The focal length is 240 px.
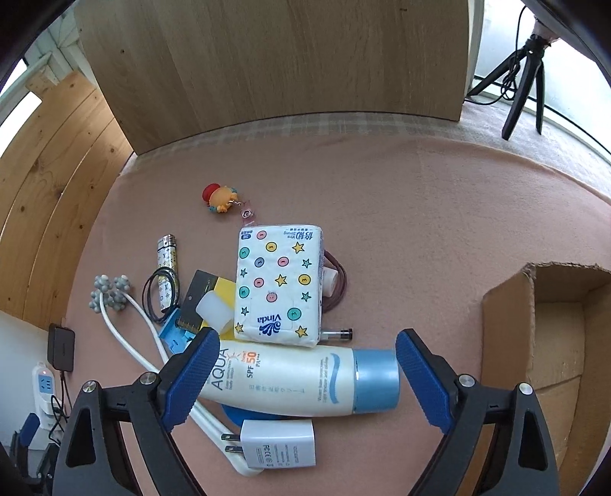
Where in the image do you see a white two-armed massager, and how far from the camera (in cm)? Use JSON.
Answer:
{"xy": [114, 295], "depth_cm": 19.2}

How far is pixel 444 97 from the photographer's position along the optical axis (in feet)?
0.677

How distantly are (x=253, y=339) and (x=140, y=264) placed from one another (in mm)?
187

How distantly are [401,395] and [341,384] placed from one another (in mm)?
54

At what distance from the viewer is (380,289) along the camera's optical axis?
171mm

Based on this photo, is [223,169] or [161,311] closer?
[161,311]

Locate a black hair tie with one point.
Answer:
(160,293)

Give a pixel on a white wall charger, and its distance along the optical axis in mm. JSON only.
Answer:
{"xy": [278, 444], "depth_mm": 117}

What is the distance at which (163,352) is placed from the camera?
176mm

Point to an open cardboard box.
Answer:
(553, 332)

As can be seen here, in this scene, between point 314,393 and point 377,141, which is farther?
point 377,141

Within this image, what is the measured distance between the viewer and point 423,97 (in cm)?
21.7

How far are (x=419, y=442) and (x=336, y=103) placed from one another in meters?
0.367

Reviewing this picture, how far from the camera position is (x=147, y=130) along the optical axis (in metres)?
0.290

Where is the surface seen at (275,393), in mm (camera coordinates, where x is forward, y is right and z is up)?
(125, -19, -77)

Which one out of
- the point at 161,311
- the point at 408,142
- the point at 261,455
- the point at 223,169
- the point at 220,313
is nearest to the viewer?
the point at 261,455

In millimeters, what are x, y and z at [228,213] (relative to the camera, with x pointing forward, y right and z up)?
(225, -78, 52)

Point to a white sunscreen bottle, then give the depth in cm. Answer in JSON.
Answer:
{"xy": [290, 384], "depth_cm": 12.6}

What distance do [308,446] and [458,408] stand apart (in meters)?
0.104

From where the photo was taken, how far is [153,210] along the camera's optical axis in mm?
256

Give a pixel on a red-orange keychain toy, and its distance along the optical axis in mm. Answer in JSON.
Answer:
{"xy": [219, 198], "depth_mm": 214}

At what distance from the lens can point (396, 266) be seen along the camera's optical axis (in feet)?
0.575

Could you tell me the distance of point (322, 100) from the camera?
25.1 centimetres
